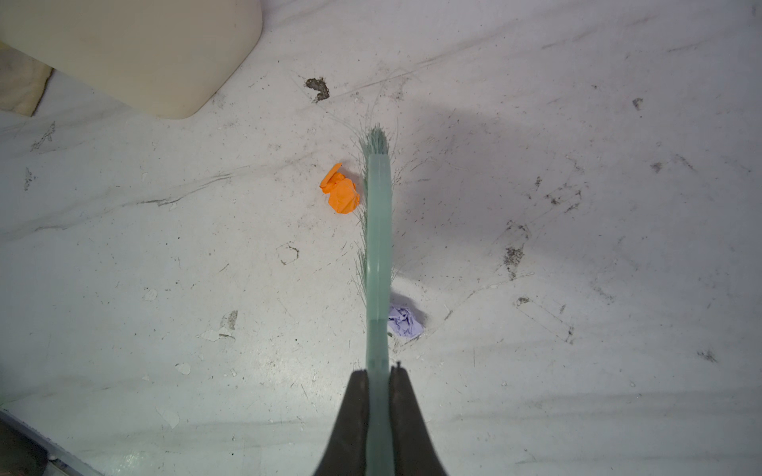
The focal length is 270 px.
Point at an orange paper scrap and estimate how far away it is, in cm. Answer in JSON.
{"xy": [337, 185], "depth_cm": 25.9}
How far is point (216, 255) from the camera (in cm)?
28.6
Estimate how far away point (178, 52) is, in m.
0.263
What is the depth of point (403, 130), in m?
0.270
